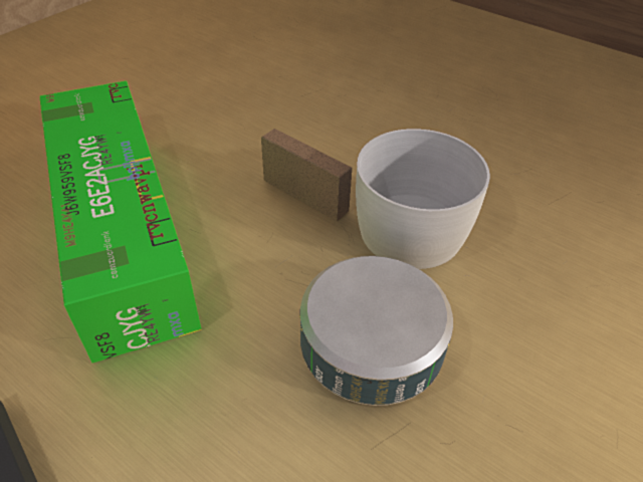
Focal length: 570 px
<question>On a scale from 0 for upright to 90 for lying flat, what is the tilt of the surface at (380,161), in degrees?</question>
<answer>3</answer>
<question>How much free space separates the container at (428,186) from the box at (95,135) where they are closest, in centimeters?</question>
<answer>11.7</answer>
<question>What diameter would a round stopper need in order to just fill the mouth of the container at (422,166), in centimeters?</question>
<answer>8.1</answer>
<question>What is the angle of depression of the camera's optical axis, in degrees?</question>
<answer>45</answer>
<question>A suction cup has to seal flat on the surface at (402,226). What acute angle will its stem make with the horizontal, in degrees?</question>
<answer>2</answer>
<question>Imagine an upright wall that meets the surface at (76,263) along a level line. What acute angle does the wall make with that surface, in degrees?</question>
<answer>90</answer>
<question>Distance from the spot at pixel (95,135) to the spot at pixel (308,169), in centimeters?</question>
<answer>14.7</answer>
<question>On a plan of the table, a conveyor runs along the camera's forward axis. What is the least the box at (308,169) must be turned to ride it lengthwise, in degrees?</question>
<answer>52</answer>
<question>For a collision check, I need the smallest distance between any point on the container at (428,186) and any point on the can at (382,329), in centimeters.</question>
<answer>1.8</answer>
